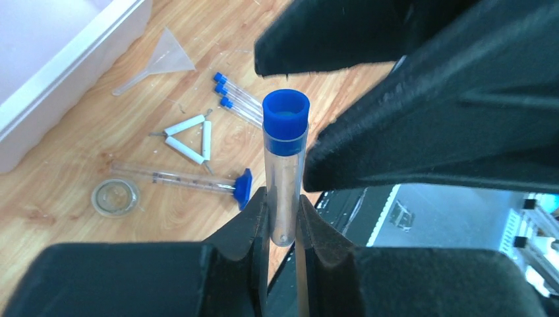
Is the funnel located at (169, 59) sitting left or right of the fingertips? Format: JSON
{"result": "left"}

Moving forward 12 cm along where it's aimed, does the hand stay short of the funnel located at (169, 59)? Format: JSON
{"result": true}

